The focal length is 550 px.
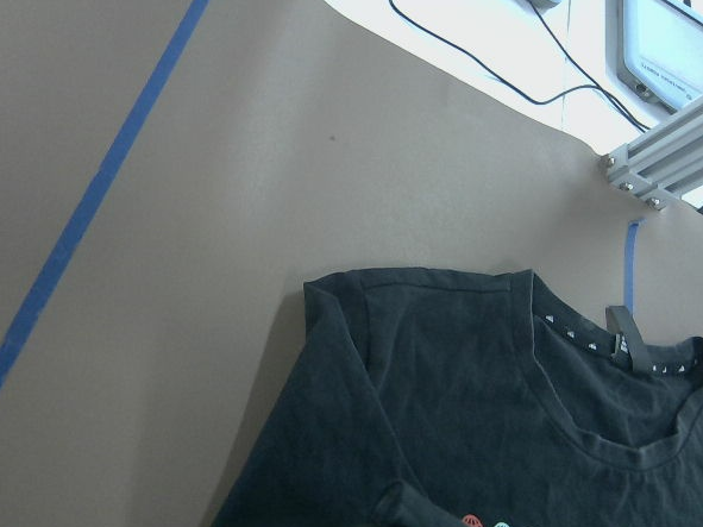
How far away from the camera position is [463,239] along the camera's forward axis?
0.408 metres

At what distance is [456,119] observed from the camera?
44.9cm

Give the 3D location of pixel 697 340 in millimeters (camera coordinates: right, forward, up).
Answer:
(289, 465, -65)

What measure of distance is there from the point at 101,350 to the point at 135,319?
23mm

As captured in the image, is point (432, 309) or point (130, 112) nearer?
point (130, 112)

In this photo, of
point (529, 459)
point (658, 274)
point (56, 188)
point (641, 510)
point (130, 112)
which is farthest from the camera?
point (658, 274)

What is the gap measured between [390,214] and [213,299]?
0.461 feet

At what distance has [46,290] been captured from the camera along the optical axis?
0.282 meters

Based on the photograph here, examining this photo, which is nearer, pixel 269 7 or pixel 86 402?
pixel 86 402

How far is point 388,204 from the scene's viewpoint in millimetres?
392

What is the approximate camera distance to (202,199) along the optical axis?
1.100 ft

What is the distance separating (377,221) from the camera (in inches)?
15.10

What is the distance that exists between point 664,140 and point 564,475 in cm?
27.4

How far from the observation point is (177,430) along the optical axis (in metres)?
0.284

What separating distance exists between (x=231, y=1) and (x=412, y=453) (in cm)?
33.3

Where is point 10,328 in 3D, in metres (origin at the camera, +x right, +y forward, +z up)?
(-0.168, 0.269, -0.032)

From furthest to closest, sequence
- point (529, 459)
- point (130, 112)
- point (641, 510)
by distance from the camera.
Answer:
point (641, 510), point (529, 459), point (130, 112)

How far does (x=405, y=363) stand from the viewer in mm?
347

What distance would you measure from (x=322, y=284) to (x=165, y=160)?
4.81 inches

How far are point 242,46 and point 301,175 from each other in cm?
10.4

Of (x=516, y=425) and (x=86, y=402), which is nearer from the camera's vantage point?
(x=86, y=402)

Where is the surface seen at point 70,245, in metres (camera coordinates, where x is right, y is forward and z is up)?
(-0.151, 0.295, 0.010)

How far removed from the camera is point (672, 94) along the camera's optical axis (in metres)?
0.743
